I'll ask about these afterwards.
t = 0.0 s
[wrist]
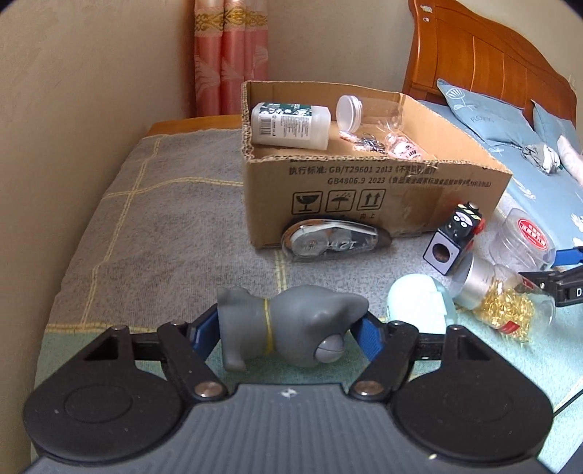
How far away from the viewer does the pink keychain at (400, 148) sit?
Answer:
~26.5 centimetres
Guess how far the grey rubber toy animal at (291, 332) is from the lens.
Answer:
~11.5 centimetres
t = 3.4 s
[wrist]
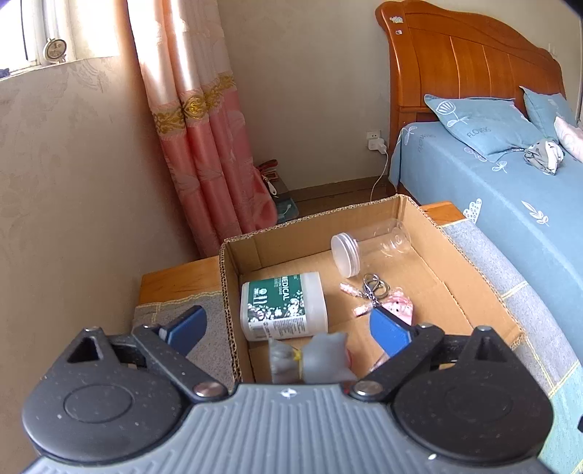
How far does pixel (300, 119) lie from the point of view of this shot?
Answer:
~118.1 centimetres
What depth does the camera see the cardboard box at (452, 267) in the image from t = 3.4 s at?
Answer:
~26.8 centimetres
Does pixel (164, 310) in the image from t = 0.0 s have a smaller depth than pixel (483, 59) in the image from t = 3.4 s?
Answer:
Yep
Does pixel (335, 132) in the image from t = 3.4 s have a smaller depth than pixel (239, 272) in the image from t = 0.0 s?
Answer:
Nope
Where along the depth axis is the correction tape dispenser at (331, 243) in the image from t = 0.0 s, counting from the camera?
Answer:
~19.2 centimetres
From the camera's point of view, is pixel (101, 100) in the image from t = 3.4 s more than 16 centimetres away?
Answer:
Yep
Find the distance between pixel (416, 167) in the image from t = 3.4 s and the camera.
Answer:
~103.1 centimetres
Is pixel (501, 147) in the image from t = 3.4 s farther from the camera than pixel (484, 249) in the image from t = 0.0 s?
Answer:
Yep
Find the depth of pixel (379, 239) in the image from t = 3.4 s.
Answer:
~36.1 centimetres
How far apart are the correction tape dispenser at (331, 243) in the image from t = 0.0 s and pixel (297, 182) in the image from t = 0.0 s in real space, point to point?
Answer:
~5.2 centimetres
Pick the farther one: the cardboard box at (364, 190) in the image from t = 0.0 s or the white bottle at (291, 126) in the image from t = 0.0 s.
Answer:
The white bottle
